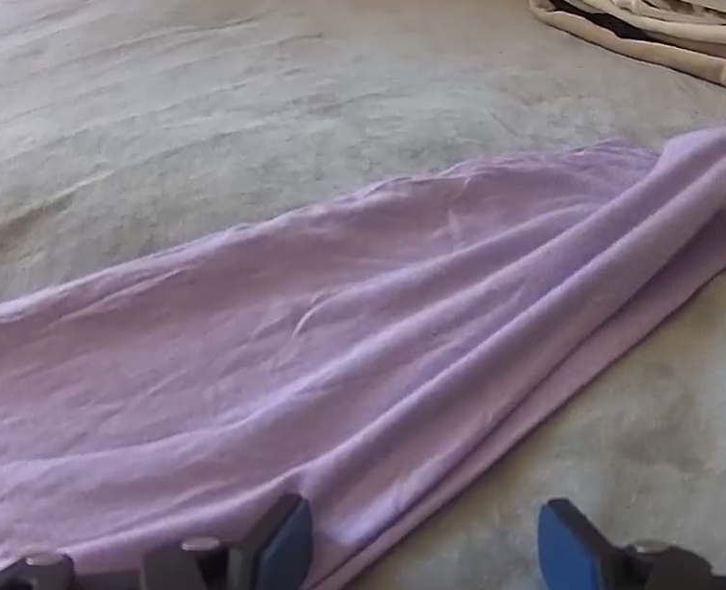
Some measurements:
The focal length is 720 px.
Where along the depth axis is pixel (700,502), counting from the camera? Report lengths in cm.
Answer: I'd say 16.5 cm.
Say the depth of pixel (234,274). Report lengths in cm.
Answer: Roughly 22.1 cm.
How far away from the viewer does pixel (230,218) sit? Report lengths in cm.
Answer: 25.7 cm, roughly.
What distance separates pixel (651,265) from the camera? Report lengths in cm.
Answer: 23.7 cm from the camera.
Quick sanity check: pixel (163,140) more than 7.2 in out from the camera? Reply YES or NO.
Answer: YES
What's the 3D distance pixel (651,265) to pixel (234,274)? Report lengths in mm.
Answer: It's about 142 mm.
